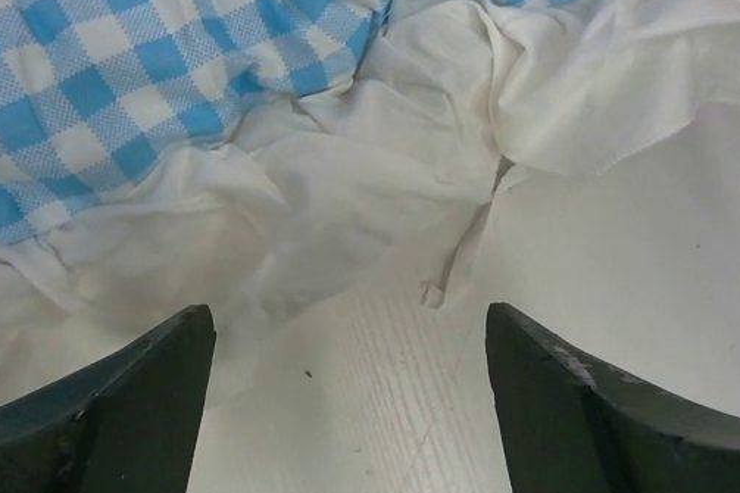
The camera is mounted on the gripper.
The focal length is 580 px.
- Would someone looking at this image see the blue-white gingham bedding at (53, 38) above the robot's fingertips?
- Yes.
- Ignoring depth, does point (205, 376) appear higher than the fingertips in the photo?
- No.
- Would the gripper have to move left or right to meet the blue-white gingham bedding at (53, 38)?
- Left.
